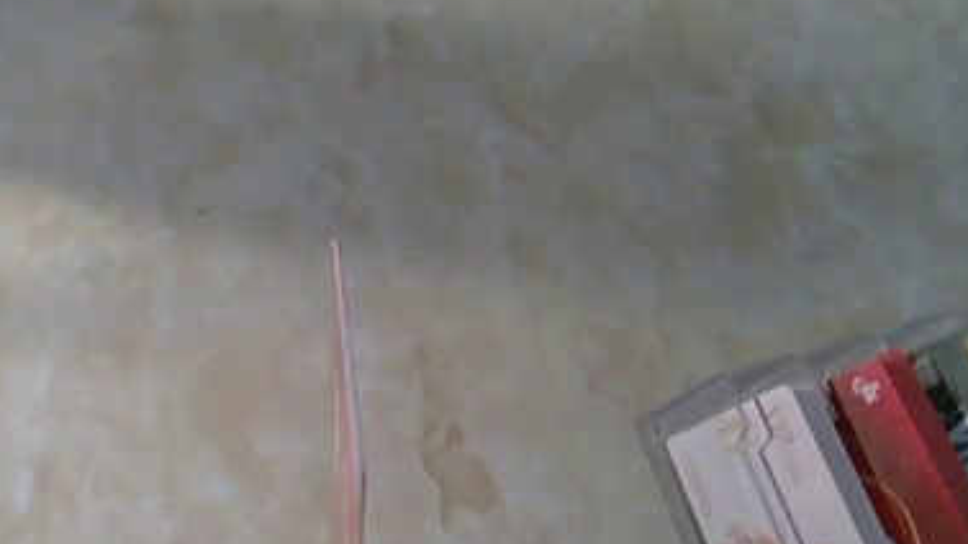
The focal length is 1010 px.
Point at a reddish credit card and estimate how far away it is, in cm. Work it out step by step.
Location: (933, 511)
Edges: (872, 494), (957, 451)
Span in the image = √((957 - 872)² + (494 - 451)²) = 95 px
Physical span ≈ 3.4 cm
Distance = focal length × physical span / span in the image = 1010 × 3.4 / 95 = 36.1 cm
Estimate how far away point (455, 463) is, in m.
0.41
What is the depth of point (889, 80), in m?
0.55
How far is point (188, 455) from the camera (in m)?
0.39
